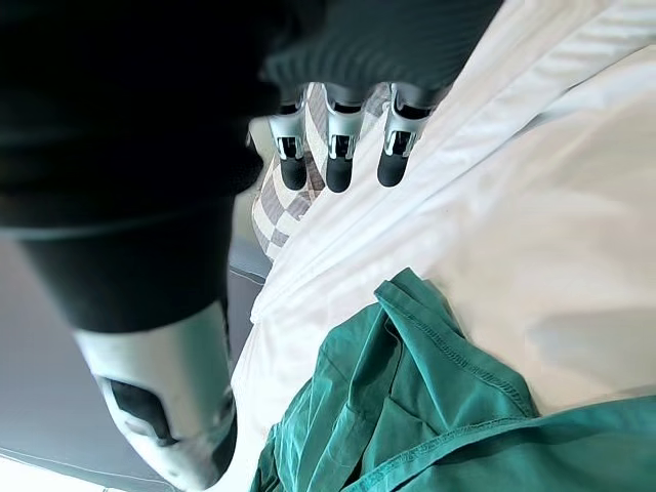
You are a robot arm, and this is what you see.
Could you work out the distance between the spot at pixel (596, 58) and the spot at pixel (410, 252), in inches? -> 9.5 in.
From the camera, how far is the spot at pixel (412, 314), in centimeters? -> 28.7 cm.
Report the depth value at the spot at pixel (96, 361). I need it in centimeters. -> 6.4 cm.
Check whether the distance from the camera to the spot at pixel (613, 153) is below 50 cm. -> Yep.
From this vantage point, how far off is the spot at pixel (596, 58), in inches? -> 9.7 in.
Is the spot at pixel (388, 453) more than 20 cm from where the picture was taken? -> Yep.
